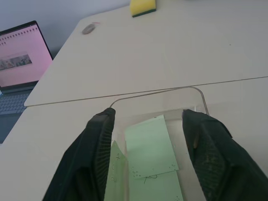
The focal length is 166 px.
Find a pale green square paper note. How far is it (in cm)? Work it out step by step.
Location: (150, 147)
Opposite edges: (127, 154), (170, 142)
Apparent span = √((170 − 127)² + (154 − 142)²) = 45 px
Physical span ≈ 5.2 cm
Depth = focal length × physical span / apparent span = 166 × 5.2 / 45 = 19.2 cm
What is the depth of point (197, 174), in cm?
7.8
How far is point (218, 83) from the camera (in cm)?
22.8
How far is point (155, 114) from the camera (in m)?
0.23
